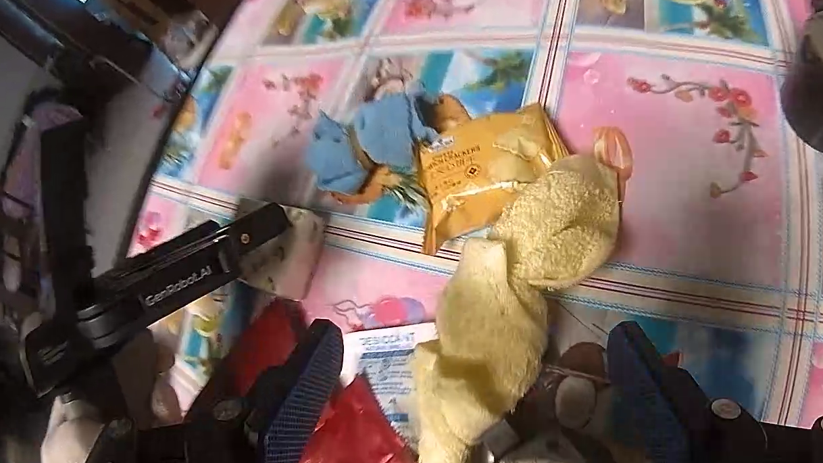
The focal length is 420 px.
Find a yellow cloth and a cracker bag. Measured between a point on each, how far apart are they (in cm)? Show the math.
Yellow cloth: at (561, 228), depth ≈ 15.9 cm
Cracker bag: at (482, 161), depth ≈ 19.4 cm
Gap across the image ≈ 4.2 cm
Depth gap = 19.4 − 15.9 = 3.5 cm
Total distance = √(gap across the image² + depth gap²) = √(4.2² + 3.5²) = 5.5 cm
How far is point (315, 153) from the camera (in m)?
0.232
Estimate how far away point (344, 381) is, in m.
0.205
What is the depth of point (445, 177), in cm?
19.6
